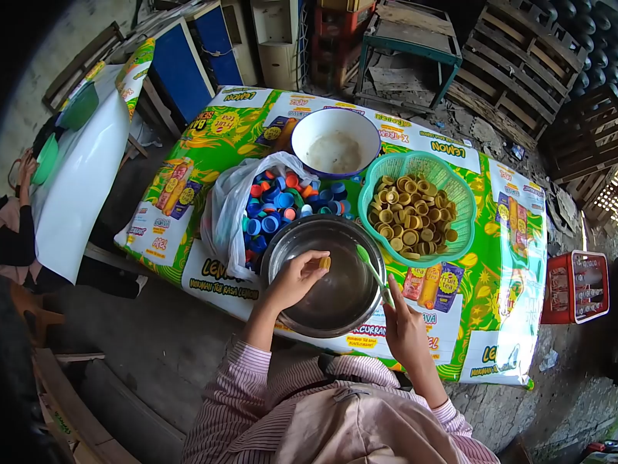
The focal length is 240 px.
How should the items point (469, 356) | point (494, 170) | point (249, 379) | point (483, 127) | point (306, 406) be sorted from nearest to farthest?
point (306, 406), point (249, 379), point (469, 356), point (494, 170), point (483, 127)

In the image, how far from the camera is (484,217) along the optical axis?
50.7cm

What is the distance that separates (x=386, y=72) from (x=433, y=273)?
81.84 inches

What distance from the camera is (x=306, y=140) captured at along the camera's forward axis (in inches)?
23.55

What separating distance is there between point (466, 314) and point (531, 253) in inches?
12.21

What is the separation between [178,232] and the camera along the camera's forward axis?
561 millimetres

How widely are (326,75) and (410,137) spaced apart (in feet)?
4.636

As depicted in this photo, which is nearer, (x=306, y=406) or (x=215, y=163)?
(x=306, y=406)

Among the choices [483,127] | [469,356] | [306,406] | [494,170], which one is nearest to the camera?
[306,406]

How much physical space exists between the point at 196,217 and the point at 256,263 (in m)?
0.252

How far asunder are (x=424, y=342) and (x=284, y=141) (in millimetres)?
570

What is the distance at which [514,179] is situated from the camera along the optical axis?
0.542 m

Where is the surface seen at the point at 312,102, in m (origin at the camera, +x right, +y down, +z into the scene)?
(-0.002, -0.409, 0.676)

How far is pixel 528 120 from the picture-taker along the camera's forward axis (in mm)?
1243

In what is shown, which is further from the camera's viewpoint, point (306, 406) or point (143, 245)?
point (143, 245)

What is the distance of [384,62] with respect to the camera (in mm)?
1825

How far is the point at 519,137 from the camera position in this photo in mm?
1363

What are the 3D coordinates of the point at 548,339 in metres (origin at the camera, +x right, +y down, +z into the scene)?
(1.846, 0.848, 0.990)

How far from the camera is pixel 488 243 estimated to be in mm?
485

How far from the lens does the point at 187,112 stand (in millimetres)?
1280

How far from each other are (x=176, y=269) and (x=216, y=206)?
20.2 cm

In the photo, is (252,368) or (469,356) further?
(469,356)

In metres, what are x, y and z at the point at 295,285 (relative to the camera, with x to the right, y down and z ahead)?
(-0.023, 0.082, 0.364)
